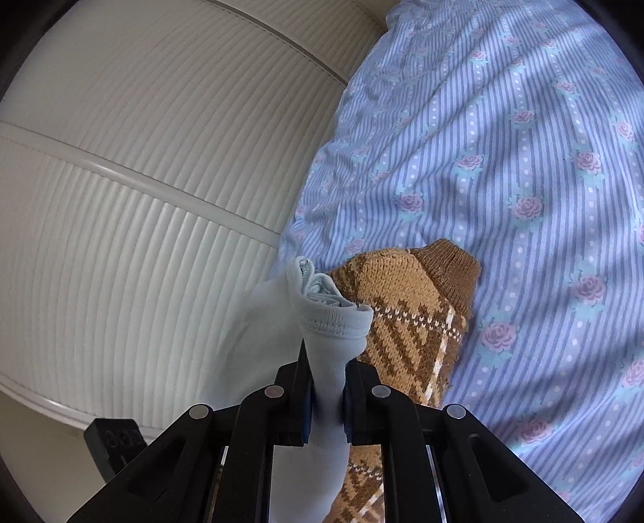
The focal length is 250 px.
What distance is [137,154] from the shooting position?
0.542m

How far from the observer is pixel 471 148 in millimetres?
161

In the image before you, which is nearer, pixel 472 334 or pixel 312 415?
pixel 312 415

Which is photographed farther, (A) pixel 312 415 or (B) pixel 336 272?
(B) pixel 336 272

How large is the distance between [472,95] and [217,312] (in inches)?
34.51

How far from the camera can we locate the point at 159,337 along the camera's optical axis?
672 mm

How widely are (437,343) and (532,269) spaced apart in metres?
0.078

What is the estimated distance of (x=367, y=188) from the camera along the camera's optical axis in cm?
24.5

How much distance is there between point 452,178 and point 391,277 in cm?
11.2

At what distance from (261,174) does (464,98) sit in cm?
79.0

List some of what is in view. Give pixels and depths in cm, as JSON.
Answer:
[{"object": "mustard-and-brown plaid knitted sweater", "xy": [407, 314], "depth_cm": 12.2}]

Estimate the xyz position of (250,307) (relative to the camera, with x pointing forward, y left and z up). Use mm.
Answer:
(193, 61, -25)

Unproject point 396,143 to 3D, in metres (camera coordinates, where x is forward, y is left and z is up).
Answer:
(0.228, -0.075, 0.142)

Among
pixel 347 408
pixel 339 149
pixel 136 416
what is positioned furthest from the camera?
pixel 136 416

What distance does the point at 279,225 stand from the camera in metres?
0.910

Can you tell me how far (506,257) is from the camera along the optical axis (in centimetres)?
12.9

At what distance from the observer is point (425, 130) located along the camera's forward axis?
0.201 m

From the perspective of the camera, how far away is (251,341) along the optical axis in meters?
0.175
